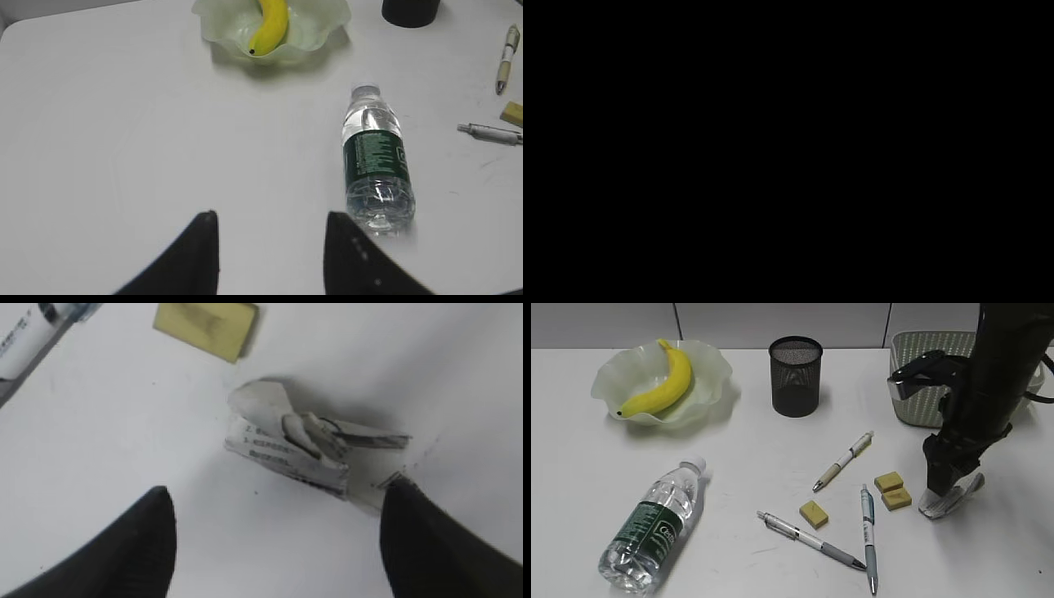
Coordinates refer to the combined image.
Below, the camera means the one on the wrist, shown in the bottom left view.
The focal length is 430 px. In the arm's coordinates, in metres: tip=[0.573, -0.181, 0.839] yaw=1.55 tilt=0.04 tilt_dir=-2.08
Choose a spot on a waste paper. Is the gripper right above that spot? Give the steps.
Waste paper: at (304, 440)
Going straight down, the gripper lands at: (282, 451)
Error right in the image ≈ 0.007 m
Error up in the image ≈ 0.013 m
Image right, in the arm's axes = (cos(yaw), sin(yaw)) = (cos(1.55), sin(1.55)) = (0.021, 1.000)
Image up, in the arm's axes = (-sin(yaw), cos(yaw)) = (-1.000, 0.021)
Move = error right × image right + error up × image up = 0.007 × (0.021, 1.000) + 0.013 × (-1.000, 0.021) = (-0.013, 0.007) m
Target = tip + move = (0.573, -0.181) + (-0.013, 0.007) = (0.560, -0.174) m
Distance to move = √((-0.013)² + 0.007²) = 0.015 m
Lined up (within 0.02 m)? 0.015 < 0.02, so yes
